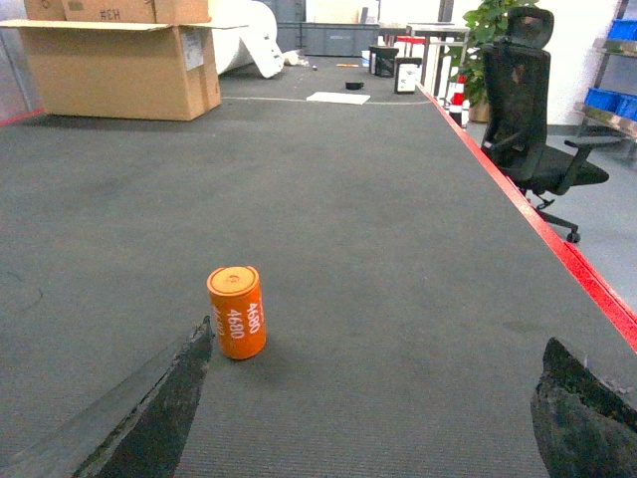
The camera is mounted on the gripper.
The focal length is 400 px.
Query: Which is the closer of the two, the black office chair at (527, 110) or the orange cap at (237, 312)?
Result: the orange cap
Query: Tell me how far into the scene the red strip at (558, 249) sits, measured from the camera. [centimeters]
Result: 58.0cm
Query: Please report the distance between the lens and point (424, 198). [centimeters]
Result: 72.9cm
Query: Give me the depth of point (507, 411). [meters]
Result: 0.340m
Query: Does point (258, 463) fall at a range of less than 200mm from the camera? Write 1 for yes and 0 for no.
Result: 0
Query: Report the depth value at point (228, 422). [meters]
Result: 0.327m
